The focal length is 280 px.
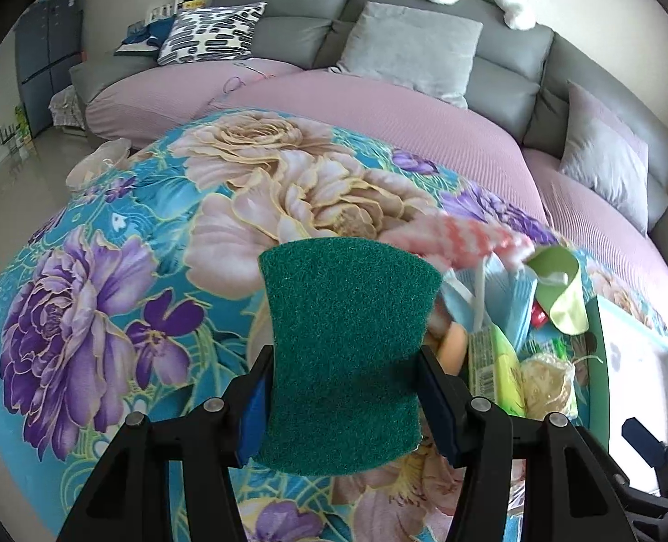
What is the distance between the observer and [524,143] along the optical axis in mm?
724

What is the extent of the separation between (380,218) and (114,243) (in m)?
0.263

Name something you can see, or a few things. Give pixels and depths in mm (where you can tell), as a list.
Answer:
- floral blanket [95,294]
- green-and-yellow sponge [348,354]: 98 mm

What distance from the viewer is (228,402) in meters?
0.075

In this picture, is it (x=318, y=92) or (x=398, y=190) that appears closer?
(x=398, y=190)

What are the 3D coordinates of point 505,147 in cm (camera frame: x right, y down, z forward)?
(39.7, -29.4, 51.8)

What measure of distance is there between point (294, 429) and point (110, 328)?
0.555 feet

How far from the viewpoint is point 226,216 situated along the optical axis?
23.7cm

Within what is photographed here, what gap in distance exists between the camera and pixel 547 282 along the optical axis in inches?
6.51

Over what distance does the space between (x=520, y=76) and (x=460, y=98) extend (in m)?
0.338

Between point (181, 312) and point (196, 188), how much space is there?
137 millimetres

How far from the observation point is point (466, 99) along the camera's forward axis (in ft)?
2.275

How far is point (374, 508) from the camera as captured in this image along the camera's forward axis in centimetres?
11.9

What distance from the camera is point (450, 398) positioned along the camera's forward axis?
0.252 feet

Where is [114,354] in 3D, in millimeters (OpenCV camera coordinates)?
(-159, 58, 149)

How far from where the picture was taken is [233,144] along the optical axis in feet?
1.043

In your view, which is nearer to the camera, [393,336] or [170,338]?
[393,336]

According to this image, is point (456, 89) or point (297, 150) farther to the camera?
point (456, 89)
